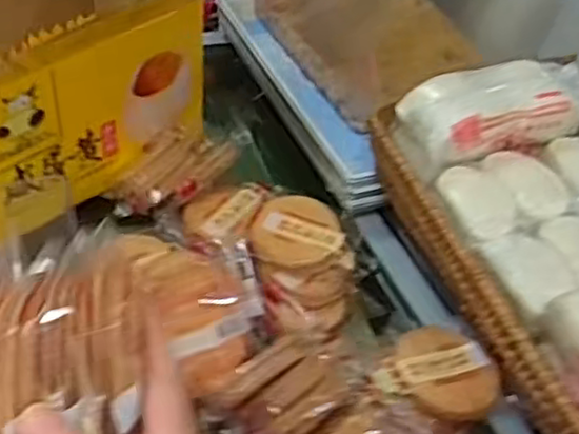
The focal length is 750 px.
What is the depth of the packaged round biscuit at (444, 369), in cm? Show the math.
Edges: (391, 344), (496, 402)
True span: about 9.1 cm
Apparent span = sqrt((496 - 391)^2 + (402 - 344)^2) = 120 px
Depth = focal length * true span / apparent span = 750 * 9.1 / 120 = 56.9 cm
